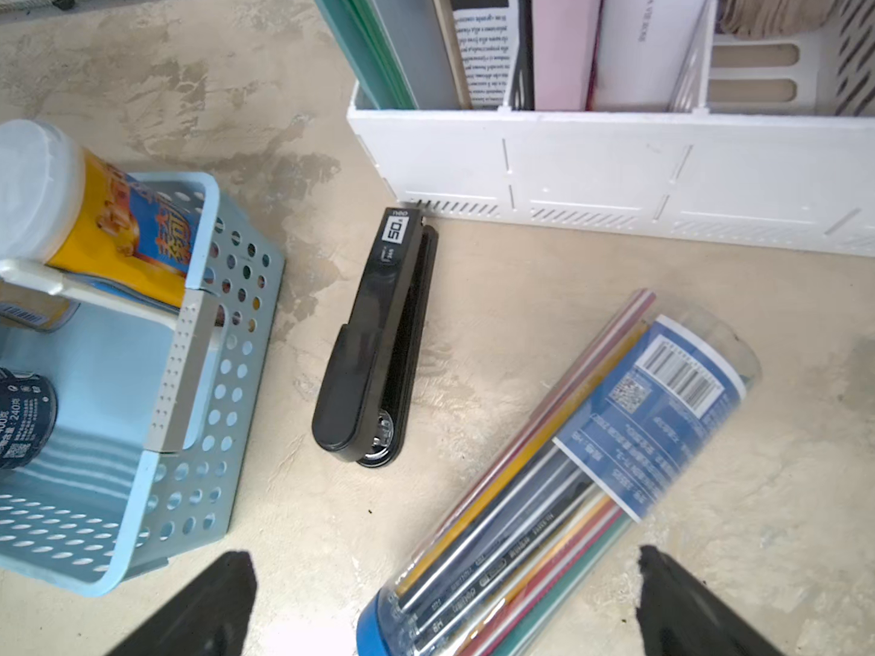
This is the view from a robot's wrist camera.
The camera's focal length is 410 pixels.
the pencil tube sideways distance from gripper ... right by 51 mm
remaining end effector advance to the pencil tube ... 72 mm
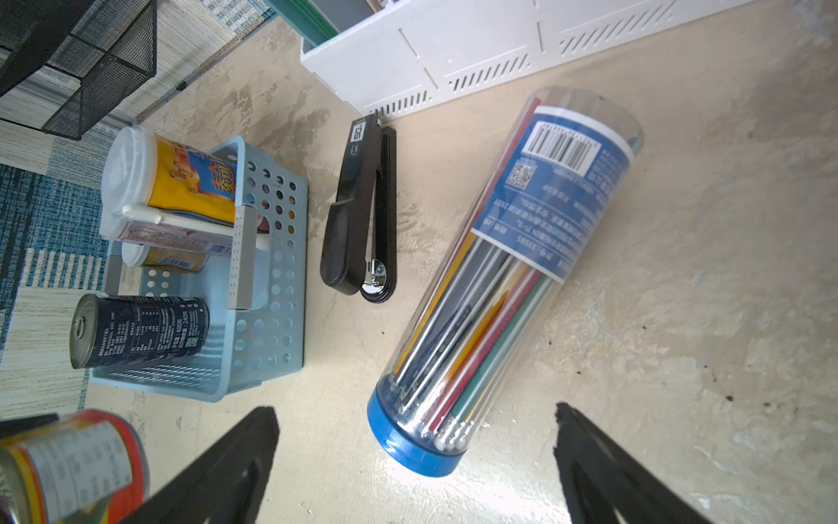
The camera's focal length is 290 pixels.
the basket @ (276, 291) sideways distance from gripper ... left by 132 mm
remaining end effector advance to the tube ... 77 mm
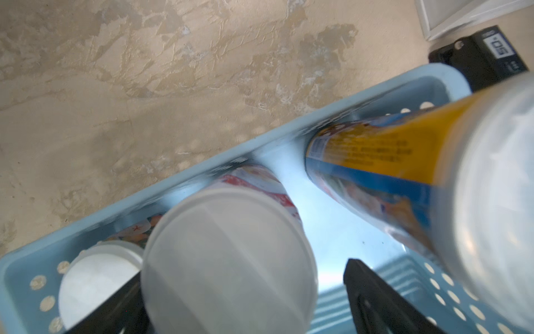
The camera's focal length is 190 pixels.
the tall can @ (405, 173) sideways distance from gripper ... right by 49 mm
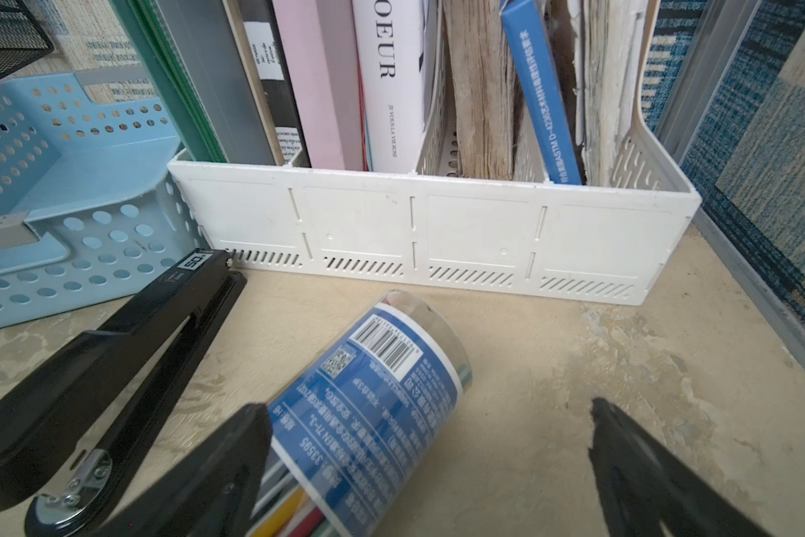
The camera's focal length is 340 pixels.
the blue label sideways distance from gripper ... left by 24 mm
